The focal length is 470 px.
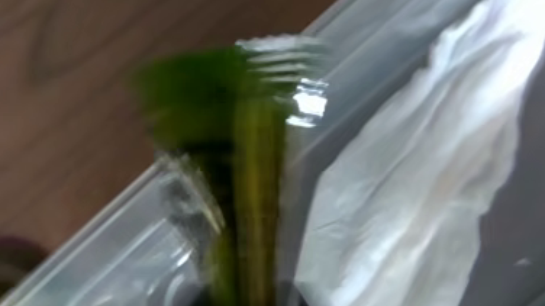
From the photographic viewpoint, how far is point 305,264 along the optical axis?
0.700ft

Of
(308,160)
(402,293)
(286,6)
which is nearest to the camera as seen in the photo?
(402,293)

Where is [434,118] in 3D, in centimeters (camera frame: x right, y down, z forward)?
(7.2, -1.6, 21.5)

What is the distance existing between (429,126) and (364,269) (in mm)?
69

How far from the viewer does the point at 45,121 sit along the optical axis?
268 mm

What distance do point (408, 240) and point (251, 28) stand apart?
0.136 m

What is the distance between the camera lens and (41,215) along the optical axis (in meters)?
0.258

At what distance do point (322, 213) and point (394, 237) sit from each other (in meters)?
0.033

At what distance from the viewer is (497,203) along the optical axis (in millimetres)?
219

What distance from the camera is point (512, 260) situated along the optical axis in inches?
8.48

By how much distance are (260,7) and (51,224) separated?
16.7cm

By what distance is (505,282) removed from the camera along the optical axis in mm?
214

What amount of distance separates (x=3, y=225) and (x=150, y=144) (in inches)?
3.90

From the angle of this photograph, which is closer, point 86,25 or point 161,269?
point 161,269

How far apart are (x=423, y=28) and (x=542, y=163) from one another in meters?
0.082

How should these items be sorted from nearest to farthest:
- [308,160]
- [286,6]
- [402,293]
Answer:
1. [402,293]
2. [308,160]
3. [286,6]

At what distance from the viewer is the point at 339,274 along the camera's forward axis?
0.209 metres

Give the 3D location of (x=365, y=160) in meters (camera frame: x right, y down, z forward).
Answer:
(0.042, 0.003, 0.219)

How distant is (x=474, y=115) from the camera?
0.212 metres

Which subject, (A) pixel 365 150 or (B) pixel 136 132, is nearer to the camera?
(A) pixel 365 150

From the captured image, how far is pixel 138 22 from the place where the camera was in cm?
26.9

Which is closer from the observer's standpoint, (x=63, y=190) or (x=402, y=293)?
(x=402, y=293)

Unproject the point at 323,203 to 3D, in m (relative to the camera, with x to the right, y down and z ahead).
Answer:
(0.023, 0.023, 0.219)
